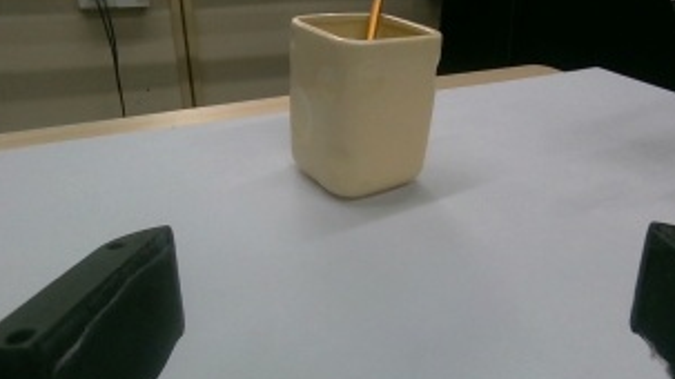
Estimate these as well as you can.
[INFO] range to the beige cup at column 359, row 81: 28.9 cm.
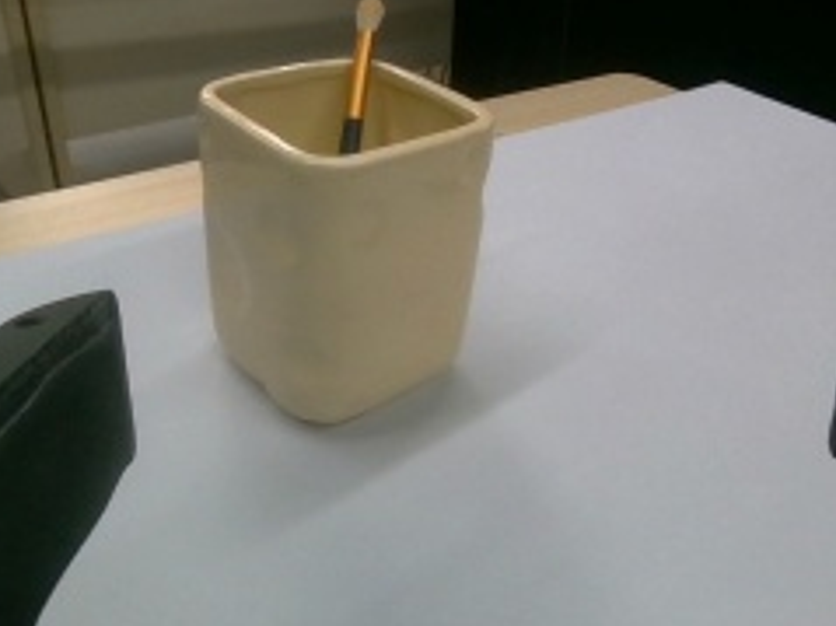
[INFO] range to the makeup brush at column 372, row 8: 29.4 cm.
